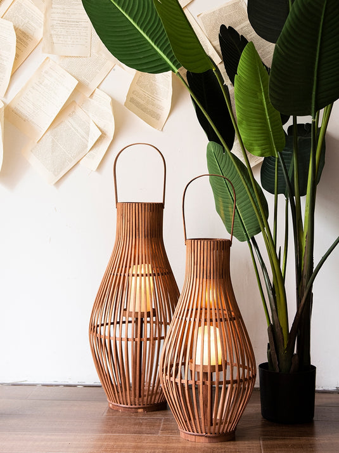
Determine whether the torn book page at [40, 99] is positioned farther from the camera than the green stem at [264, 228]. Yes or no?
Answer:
yes
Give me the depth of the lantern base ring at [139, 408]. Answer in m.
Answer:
That's 2.08 metres.
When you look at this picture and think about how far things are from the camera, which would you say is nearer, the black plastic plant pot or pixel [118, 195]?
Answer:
the black plastic plant pot
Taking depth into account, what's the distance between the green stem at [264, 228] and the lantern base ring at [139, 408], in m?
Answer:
About 0.58 metres apart.
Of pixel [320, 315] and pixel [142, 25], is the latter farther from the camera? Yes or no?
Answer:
no
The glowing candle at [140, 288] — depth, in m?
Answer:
2.06 metres.
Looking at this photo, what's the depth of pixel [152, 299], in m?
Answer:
Around 2.08 metres.
